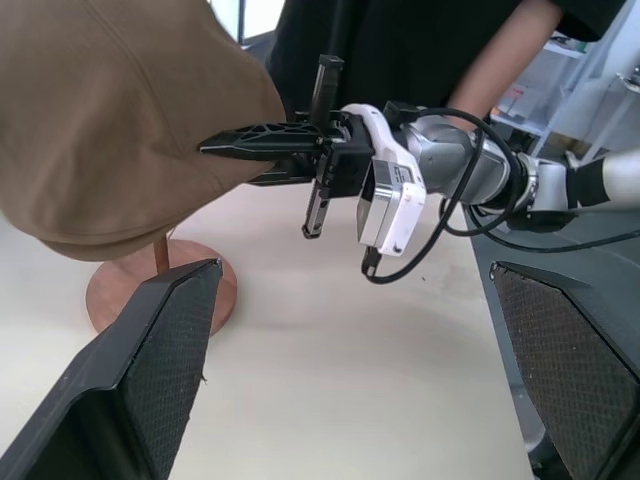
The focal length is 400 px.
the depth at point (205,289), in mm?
About 92 millimetres
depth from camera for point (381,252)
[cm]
About 23.7 centimetres
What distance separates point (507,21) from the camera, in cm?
About 58.8 centimetres
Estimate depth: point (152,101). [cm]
About 20.2 centimetres
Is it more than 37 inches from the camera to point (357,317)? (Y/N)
N
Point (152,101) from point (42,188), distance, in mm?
About 74 millimetres
